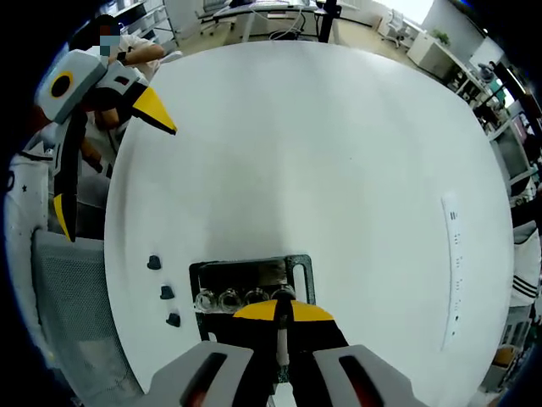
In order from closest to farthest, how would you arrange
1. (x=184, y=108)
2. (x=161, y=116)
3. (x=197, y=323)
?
(x=161, y=116) → (x=197, y=323) → (x=184, y=108)

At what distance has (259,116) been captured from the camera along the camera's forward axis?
9.09 inches

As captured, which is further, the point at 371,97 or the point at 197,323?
the point at 371,97

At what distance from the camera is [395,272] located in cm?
18.8

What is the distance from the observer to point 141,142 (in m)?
0.223

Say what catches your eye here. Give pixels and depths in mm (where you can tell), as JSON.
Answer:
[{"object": "white power strip", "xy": [453, 271]}, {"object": "dark vise", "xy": [255, 271], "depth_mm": 145}]

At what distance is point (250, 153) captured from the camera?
8.56 inches

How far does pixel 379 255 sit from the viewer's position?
193 millimetres

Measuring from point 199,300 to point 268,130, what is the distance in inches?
8.60

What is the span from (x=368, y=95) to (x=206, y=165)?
0.312 meters

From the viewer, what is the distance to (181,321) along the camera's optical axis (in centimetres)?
17.1

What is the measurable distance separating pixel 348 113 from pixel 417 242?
0.728 ft

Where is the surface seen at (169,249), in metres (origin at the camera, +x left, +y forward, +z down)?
(0.134, 0.189, 0.042)

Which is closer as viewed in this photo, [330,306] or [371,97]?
[330,306]

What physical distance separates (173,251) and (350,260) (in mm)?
211

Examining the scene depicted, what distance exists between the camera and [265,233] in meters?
0.196

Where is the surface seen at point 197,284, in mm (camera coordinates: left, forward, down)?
(91, 176, 78)

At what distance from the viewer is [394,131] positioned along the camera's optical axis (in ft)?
0.773
